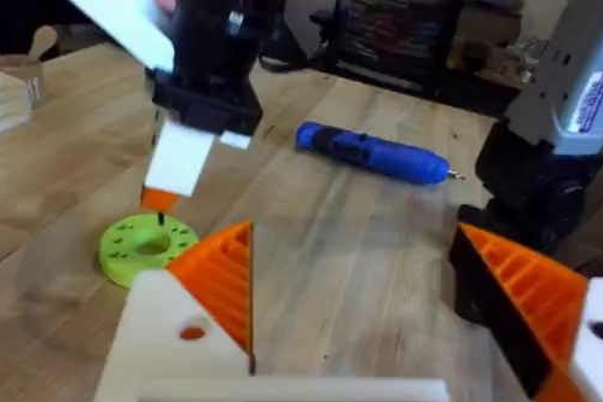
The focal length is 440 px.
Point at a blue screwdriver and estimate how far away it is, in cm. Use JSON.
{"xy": [406, 162], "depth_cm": 58.0}
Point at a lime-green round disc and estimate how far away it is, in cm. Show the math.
Location: (140, 246)
Edges: (102, 265), (181, 222)
Size in the image = √((181 - 102)² + (265 - 222)²) = 90 px
Physical size ≈ 8.5 cm
Distance from the camera = focal length × physical size / size in the image = 440 × 8.5 / 90 = 41.6 cm
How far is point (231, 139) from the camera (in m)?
0.28
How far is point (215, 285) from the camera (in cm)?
13.5
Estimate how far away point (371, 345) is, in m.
0.37
